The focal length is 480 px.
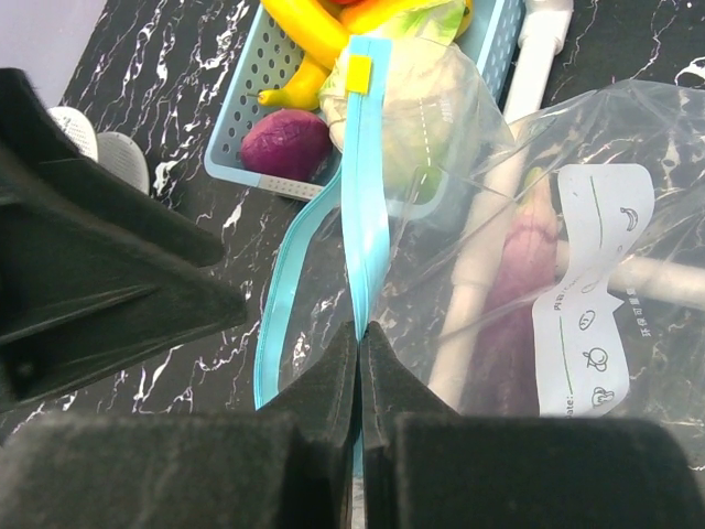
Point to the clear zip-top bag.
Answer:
(691, 220)

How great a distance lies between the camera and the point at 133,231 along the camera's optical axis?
0.750ft

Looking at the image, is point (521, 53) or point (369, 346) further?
point (521, 53)

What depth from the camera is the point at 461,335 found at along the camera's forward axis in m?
0.322

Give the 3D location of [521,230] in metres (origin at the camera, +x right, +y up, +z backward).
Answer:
(0.112, 0.022, -0.314)

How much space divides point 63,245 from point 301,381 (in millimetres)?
100

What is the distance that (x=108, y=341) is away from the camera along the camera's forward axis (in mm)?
164

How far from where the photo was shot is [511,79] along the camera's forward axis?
37.1cm

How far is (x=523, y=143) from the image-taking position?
13.18 inches

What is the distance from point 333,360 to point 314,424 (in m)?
0.035

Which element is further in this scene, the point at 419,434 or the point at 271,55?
the point at 271,55

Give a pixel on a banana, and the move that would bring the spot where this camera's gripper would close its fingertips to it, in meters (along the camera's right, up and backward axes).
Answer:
(311, 28), offset (-0.035, 0.211, -0.237)

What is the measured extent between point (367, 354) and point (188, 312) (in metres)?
0.087

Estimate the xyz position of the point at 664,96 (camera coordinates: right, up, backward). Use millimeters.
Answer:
(211, 113, -314)

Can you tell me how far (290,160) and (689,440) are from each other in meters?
0.332

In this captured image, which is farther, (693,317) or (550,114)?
(550,114)

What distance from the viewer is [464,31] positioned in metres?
0.368

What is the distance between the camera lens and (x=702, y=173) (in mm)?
289

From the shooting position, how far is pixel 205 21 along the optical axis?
56.9cm
